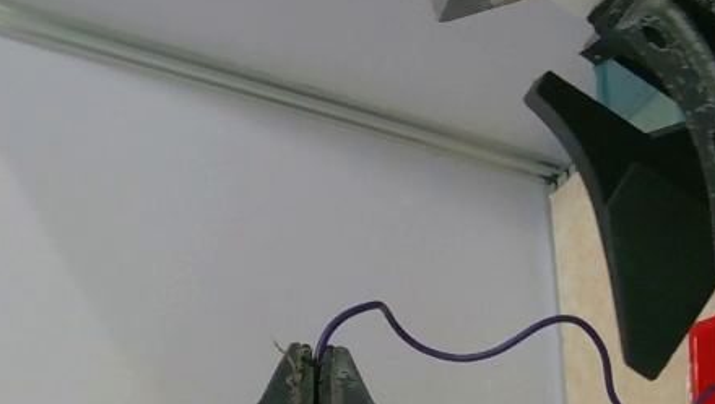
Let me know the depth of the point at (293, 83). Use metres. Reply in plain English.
In camera coordinates, the point at (293, 83) has a depth of 1.00m.
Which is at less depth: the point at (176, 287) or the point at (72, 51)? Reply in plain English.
From the camera's viewpoint, the closer of the point at (176, 287) and the point at (72, 51) is the point at (176, 287).
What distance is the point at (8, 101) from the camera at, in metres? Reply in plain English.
The distance from the camera to the point at (8, 101) comes out to 0.86m.
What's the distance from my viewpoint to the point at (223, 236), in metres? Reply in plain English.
The range from the camera to the point at (223, 236) is 0.86m.
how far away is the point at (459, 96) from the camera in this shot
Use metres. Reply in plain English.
The depth of the point at (459, 96) is 1.00m.
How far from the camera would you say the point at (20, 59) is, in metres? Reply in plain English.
Relative to the camera, the point at (20, 59) sits at a depth of 0.90m.
